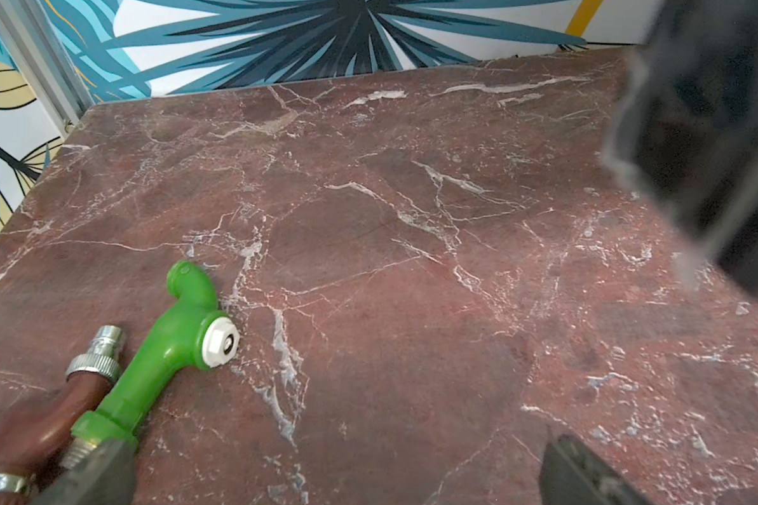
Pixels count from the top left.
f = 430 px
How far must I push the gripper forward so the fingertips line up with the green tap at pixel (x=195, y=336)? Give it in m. roughly 0.095m
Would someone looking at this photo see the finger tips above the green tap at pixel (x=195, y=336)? no
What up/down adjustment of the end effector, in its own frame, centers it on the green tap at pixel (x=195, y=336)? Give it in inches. down 2.1in
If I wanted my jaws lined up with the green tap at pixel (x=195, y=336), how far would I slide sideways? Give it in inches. left 2.7in
